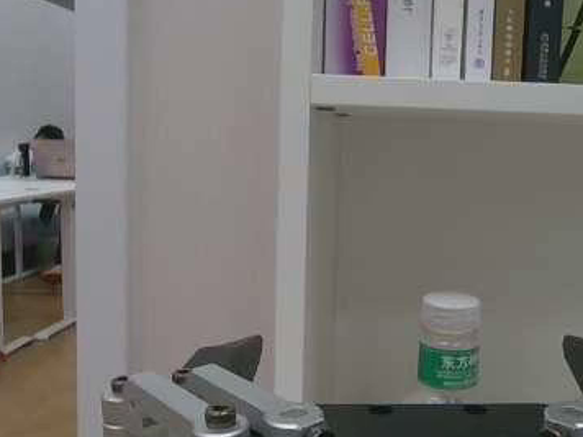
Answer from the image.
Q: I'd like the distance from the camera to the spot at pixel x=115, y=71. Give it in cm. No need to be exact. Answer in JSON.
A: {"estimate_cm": 65}
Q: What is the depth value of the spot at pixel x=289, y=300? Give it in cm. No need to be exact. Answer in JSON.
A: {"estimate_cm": 40}
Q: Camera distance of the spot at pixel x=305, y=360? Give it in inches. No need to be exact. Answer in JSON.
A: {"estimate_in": 17}
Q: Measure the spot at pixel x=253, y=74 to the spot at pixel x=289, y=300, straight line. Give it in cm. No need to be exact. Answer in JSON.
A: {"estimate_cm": 30}
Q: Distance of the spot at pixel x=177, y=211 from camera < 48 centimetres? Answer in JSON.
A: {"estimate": false}
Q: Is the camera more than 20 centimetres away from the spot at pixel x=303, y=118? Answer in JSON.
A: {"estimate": true}
